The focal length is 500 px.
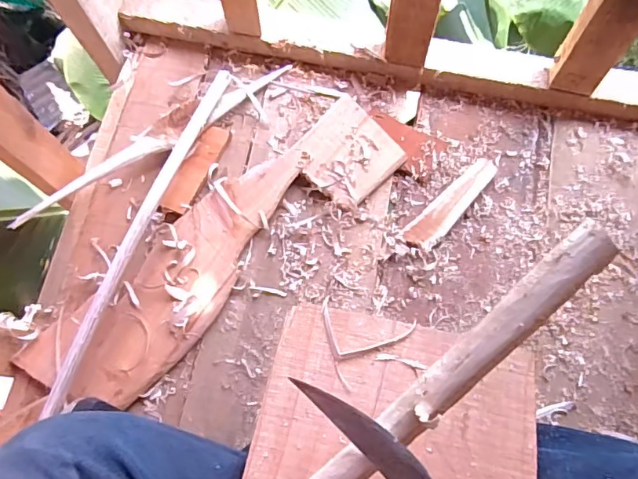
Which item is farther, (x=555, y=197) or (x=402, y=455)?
(x=555, y=197)

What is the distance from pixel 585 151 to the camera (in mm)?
600

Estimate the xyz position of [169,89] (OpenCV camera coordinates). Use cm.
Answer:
(-19.3, -19.4, 64.8)

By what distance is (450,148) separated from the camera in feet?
2.01

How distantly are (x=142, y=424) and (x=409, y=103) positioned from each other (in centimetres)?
47.0

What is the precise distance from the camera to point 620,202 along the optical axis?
1.892 ft

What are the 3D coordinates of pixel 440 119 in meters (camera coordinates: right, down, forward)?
(0.154, -0.152, 0.626)

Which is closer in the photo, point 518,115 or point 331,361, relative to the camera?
point 331,361

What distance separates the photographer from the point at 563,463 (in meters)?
0.36

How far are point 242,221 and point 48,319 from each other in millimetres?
241

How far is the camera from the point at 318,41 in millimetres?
1354

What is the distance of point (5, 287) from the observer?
3.347 feet

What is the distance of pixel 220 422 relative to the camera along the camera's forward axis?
0.54 m

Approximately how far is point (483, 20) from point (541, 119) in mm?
1620

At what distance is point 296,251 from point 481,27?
1.82 metres

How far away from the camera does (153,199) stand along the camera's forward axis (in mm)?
541

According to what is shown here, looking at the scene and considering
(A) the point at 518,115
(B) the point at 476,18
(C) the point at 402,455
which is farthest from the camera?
(B) the point at 476,18

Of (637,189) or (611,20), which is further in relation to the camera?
(637,189)

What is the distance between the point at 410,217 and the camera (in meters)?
0.59

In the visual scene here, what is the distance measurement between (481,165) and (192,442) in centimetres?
42.7

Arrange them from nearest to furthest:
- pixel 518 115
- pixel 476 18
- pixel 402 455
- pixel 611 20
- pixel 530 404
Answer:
1. pixel 402 455
2. pixel 530 404
3. pixel 611 20
4. pixel 518 115
5. pixel 476 18

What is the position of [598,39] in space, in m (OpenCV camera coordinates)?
(0.290, -0.207, 0.505)
